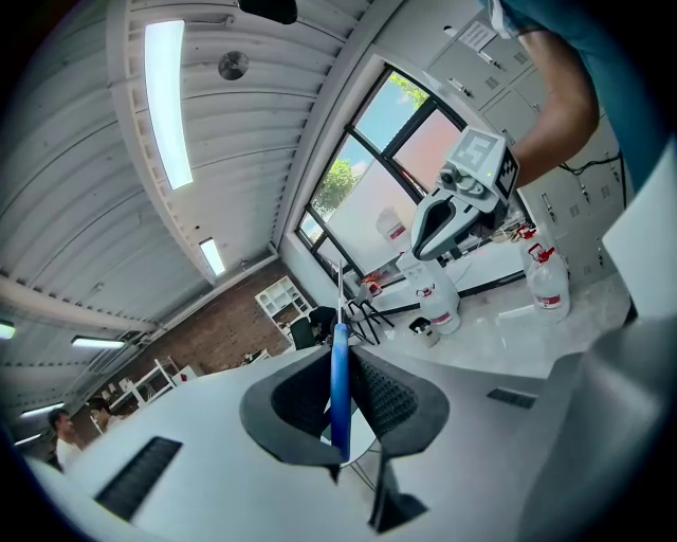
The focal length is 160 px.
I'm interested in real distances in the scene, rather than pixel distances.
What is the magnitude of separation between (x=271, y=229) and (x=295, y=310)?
111.93 inches

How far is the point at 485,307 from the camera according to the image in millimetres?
1638

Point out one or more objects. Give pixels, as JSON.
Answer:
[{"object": "scissors", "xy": [339, 386]}]

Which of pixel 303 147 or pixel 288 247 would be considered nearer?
pixel 303 147

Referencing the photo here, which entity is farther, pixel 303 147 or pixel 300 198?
pixel 300 198

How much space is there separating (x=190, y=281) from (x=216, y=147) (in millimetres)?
3527

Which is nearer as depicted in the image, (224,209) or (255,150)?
(255,150)

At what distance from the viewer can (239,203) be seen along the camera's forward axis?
2.777m

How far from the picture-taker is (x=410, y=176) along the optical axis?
2.253 metres

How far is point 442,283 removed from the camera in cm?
197.7

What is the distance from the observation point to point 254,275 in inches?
208.92

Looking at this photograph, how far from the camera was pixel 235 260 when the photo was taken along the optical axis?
4474mm

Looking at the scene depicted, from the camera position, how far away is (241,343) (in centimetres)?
433.8

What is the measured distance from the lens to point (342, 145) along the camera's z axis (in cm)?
256.1

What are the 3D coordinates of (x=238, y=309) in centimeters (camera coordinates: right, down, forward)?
(-331.5, 132.7, 467.6)

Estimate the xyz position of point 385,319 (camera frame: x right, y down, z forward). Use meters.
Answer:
(0.882, 0.968, 2.968)

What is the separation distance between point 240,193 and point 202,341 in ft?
14.754

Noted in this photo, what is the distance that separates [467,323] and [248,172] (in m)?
4.035
